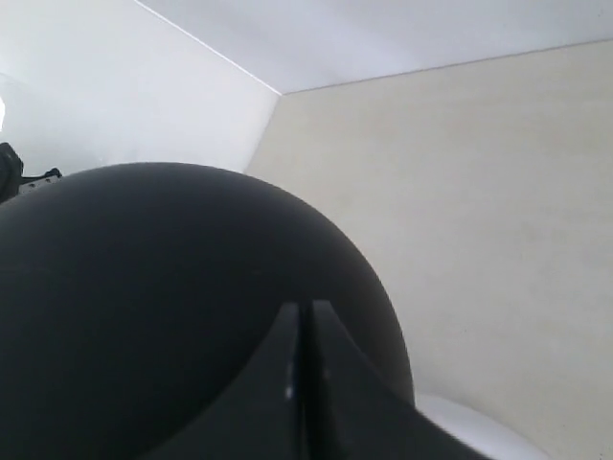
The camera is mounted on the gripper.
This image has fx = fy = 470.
The distance from the camera to point (473, 85) comes out to 23 in.
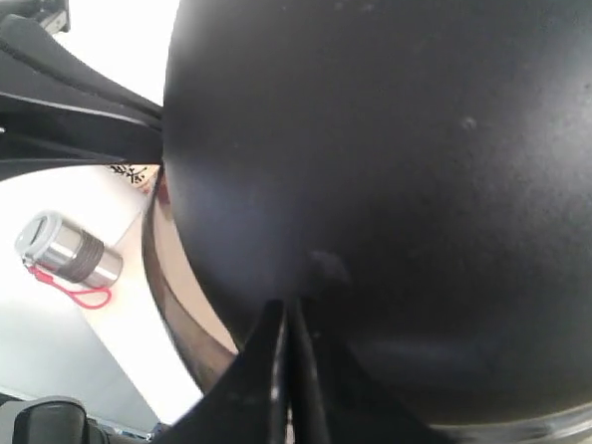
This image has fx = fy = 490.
The distance from the camera to point (136, 422) comes out to 41 in.
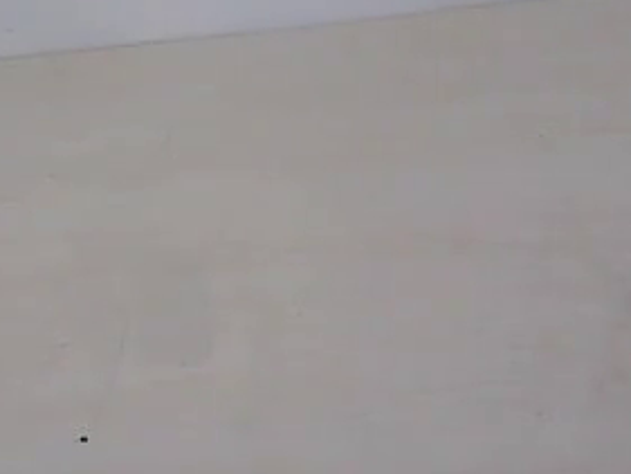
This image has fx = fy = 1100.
The distance from the camera to point (50, 216) comes out to 21 in.
